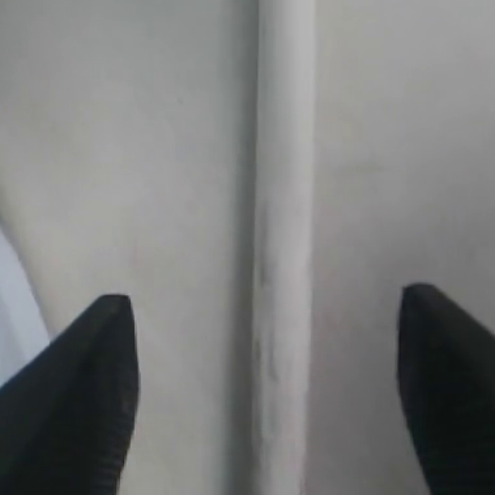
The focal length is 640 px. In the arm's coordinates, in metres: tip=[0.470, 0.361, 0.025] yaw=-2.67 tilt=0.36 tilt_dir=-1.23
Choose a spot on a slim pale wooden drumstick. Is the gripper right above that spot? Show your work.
Slim pale wooden drumstick: at (285, 133)
Spot straight below the gripper: (249, 285)
Offset right in the image ≈ 0.009 m
Offset up in the image ≈ 0.040 m
Image right, in the arm's axes = (cos(yaw), sin(yaw)) = (cos(-2.67), sin(-2.67)) = (-0.891, -0.454)
Image up, in the arm's axes = (-sin(yaw), cos(yaw)) = (0.454, -0.891)
Move = offset right × image right + offset up × image up = 0.009 × (-0.891, -0.454) + 0.040 × (0.454, -0.891) = (0.010, -0.040) m
New position = tip + move = (0.470, 0.361) + (0.010, -0.040) = (0.480, 0.321) m
Length of the move = √(0.010² + (-0.040)²) = 0.041 m
Lined up (within 0.02 m)? 0.041 ≥ 0.02, so no
